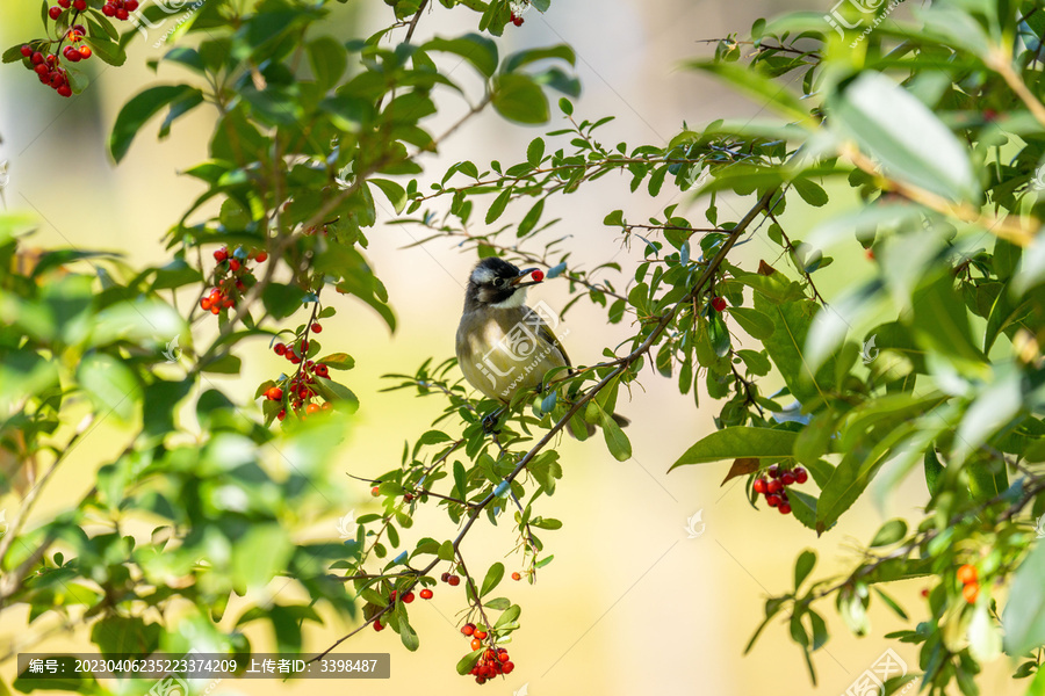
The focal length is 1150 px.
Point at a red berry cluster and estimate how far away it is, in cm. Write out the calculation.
Location: (300, 379)
Edge pixels: (301, 418), (312, 325)
Apparent size = sqrt((312 - 301)^2 + (418 - 325)^2) = 94 px
Physical size ≈ 4.9 cm
Depth = focal length * physical size / apparent size = 1150 * 4.9 / 94 = 59.9 cm
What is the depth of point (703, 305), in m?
0.574
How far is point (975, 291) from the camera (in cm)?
53.5
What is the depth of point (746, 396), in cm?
59.9
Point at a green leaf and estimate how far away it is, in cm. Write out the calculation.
Location: (905, 137)
Edge pixels: (844, 88), (979, 197)
Apparent size = sqrt((979 - 844)^2 + (197 - 88)^2) = 174 px
Physical size ≈ 5.6 cm
Depth = focal length * physical size / apparent size = 1150 * 5.6 / 174 = 37.0 cm
